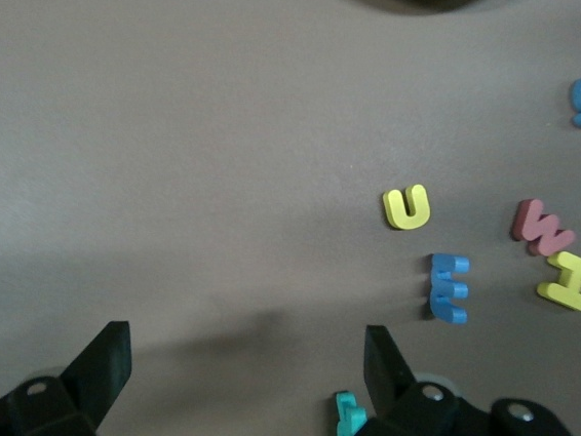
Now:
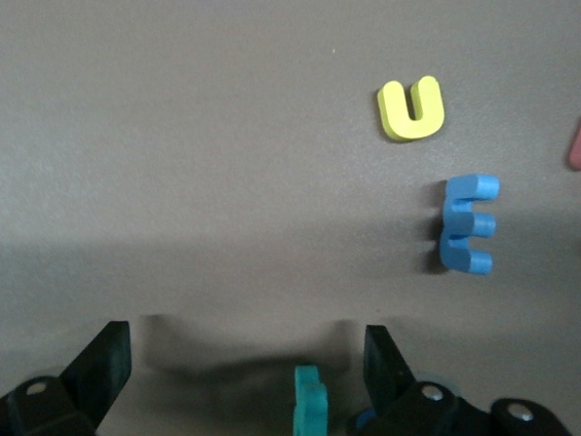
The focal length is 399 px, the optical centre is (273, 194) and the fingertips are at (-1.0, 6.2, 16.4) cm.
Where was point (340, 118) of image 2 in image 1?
[357, 215]
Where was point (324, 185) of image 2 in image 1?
[344, 259]
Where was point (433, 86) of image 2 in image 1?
[422, 192]
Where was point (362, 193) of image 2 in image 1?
[373, 265]
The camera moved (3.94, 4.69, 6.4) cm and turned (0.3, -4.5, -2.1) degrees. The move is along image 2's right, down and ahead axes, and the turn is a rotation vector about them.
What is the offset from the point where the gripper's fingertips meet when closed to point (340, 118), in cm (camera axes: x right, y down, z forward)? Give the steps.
Match in image 1: (357, 215)
Lens distortion: small
Without the rotation = (357, 215) rotated by (-0.3, 4.5, 2.1) degrees = (389, 221)
Disparity in y = 221 − 118 = 103 px
Pixels from centre = 221 − 194 = 27 px
Depth = (focal length × move down − pixels from centre × move ahead) ÷ disparity = (399 × 4.69 − 27 × 6.4) ÷ 103 = (1871.31 − 172.8) ÷ 103 = 1698.51 ÷ 103 = 16.5 cm
Right of the camera = (x − centre x) × depth ÷ focal length = (340 − 273) × 16.5 ÷ 399 = 2.8 cm
Down from the camera = (y − centre y) × depth ÷ focal length = (118 − 194) × 16.5 ÷ 399 = -3.1 cm
Offset = (right, down, depth) − fingertips = (2.8, -3.1, 16.5) − (-1.0, 6.2, 16.4) = (3.8, -9.3, 0.1) cm
Would the fingertips close on that exact spot? no
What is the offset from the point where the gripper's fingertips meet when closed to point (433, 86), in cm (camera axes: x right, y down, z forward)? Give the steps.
Match in image 1: (422, 192)
Lens distortion: small
Without the rotation = (422, 192) rotated by (-0.3, 4.5, 2.1) degrees = (459, 200)
Disparity in y = 200 − 86 = 114 px
Pixels from centre = 200 − 194 = 6 px
Depth = (focal length × move down − pixels from centre × move ahead) ÷ disparity = (399 × 4.69 − 6 × 6.4) ÷ 114 = (1871.31 − 38.4) ÷ 114 = 1832.91 ÷ 114 = 16.1 cm
Right of the camera = (x − centre x) × depth ÷ focal length = (433 − 273) × 16.1 ÷ 399 = 6.5 cm
Down from the camera = (y − centre y) × depth ÷ focal length = (86 − 194) × 16.1 ÷ 399 = -4.4 cm
Offset = (right, down, depth) − fingertips = (6.5, -4.4, 16.1) − (-1.0, 6.2, 16.4) = (7.5, -10.6, -0.3) cm
Would the fingertips close on that exact spot? no
